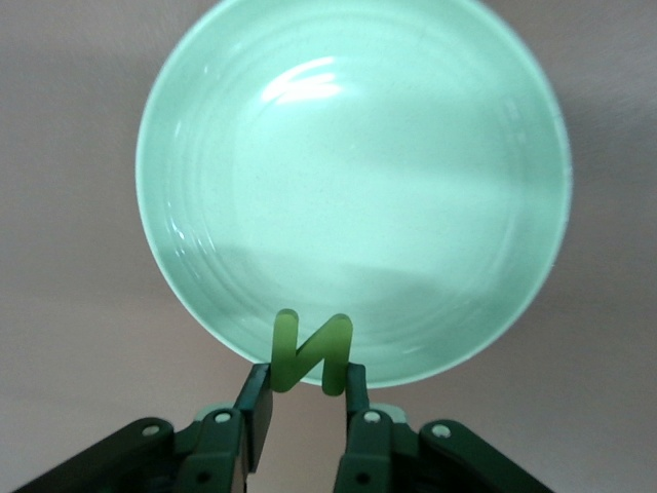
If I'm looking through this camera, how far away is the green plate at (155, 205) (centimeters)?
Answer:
20.1 centimeters
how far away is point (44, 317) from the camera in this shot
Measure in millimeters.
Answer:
267 millimeters
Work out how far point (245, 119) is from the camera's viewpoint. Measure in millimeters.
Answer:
197 millimeters
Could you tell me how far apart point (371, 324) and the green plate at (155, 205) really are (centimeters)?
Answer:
13.2 centimeters
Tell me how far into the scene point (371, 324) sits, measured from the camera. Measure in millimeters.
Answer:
227 millimeters
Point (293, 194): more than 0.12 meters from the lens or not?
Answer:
yes
